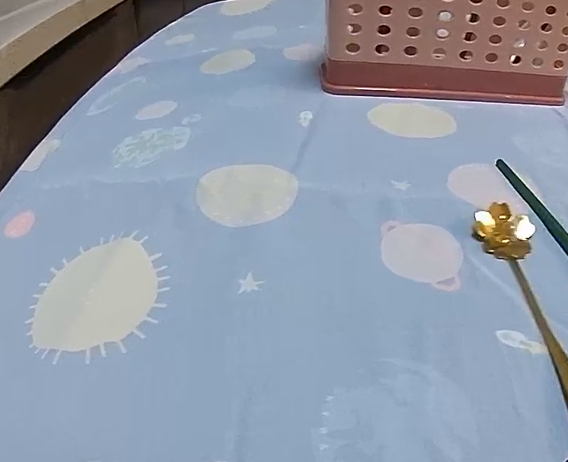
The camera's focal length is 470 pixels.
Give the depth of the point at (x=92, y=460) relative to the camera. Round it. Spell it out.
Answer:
thirteen centimetres
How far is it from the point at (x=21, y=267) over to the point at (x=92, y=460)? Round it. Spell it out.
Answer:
twelve centimetres
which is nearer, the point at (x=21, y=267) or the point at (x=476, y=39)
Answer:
the point at (x=21, y=267)
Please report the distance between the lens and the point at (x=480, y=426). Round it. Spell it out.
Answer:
thirteen centimetres
